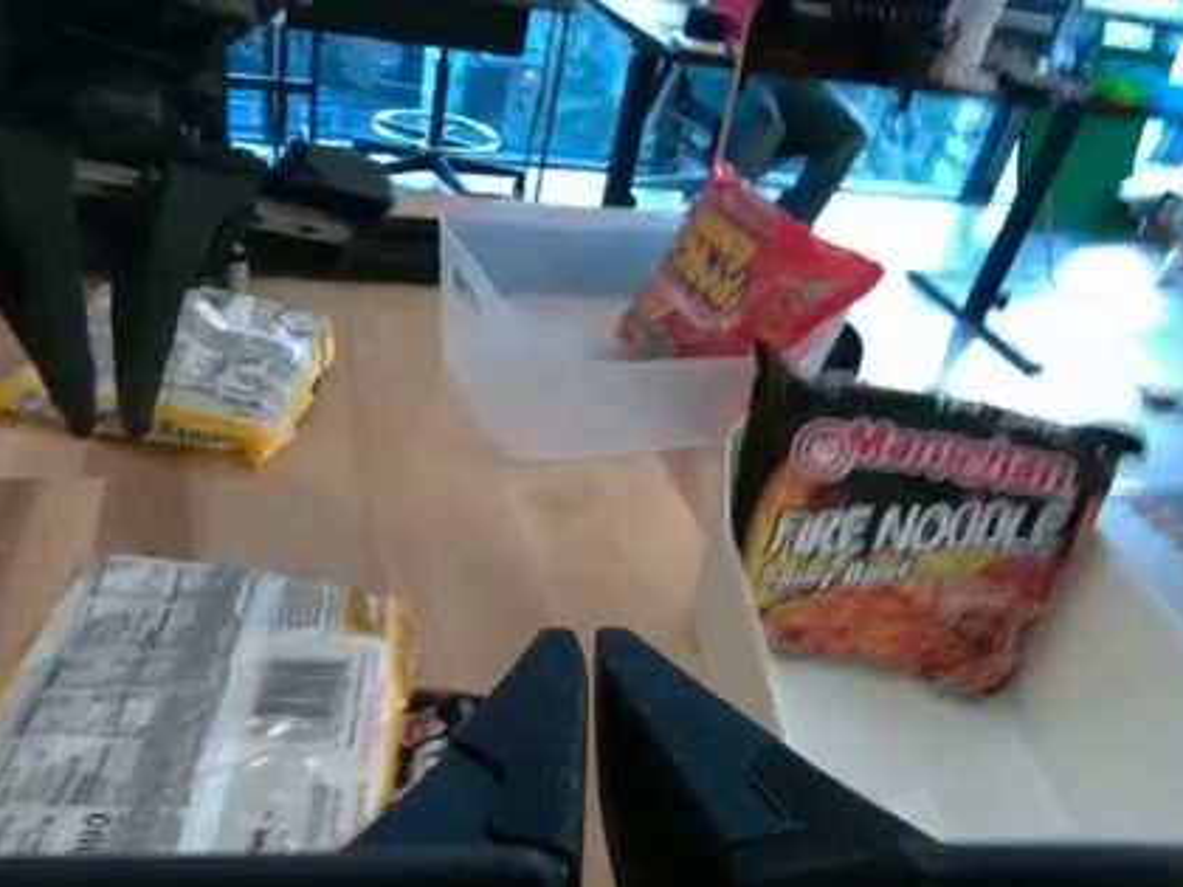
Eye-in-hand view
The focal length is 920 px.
Prompt: which way does the yellow creamy chicken packet at (252, 356) need to move to get to the dark noodle packet at (916, 497)? left or right?
(A) right
(B) left
Response: A

Prompt: For the dark noodle packet at (916, 497) to reach the yellow creamy chicken packet at (252, 356), which vertical direction in the image does it need to move?
(A) up
(B) down
Response: A

Prompt: Hey, quick question: would the dark noodle packet at (916, 497) be too wide for the gripper if the fingers open to 6 cm?
(A) Yes
(B) No
Response: A

